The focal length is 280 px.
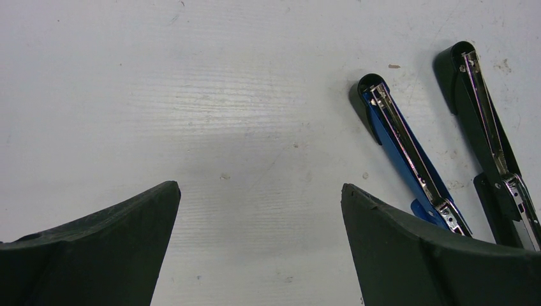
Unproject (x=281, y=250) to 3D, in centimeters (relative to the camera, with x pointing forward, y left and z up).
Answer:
(26.6, -1.2, -9.1)

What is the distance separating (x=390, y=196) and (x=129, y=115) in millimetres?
257

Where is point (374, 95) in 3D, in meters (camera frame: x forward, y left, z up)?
(0.238, -0.092, 0.053)

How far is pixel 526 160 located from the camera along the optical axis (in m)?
0.298

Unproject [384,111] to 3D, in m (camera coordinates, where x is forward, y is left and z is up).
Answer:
(0.241, -0.101, 0.040)

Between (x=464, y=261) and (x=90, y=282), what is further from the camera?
(x=90, y=282)

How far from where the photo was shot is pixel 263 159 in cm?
25.6

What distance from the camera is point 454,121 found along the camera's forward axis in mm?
282

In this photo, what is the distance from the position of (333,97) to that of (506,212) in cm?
21.4

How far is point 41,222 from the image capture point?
232 mm

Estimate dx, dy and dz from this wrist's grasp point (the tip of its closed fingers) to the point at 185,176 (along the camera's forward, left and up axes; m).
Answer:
(0.098, 0.069, -0.001)

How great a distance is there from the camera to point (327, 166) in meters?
0.266

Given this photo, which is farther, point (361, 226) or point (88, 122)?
point (88, 122)

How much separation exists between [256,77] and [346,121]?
9.5 centimetres

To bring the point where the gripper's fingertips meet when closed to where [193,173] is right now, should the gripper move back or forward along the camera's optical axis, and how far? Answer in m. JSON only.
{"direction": "forward", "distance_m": 0.098}

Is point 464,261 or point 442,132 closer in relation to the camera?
point 464,261

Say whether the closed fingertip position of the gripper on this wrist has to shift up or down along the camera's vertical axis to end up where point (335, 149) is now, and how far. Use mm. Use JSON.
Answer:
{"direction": "up", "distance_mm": 24}

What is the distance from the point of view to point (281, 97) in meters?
0.254

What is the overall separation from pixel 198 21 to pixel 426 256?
9.56 inches

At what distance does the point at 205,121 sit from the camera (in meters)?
0.246

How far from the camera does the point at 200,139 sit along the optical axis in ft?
0.808

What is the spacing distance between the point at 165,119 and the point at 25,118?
11.1cm

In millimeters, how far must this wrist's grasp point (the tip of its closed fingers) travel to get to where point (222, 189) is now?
111

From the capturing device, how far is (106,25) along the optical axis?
0.746 feet

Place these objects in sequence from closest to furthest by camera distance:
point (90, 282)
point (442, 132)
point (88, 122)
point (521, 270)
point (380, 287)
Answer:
point (521, 270)
point (90, 282)
point (380, 287)
point (88, 122)
point (442, 132)

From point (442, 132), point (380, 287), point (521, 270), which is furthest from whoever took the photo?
point (442, 132)

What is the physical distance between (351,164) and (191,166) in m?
0.151
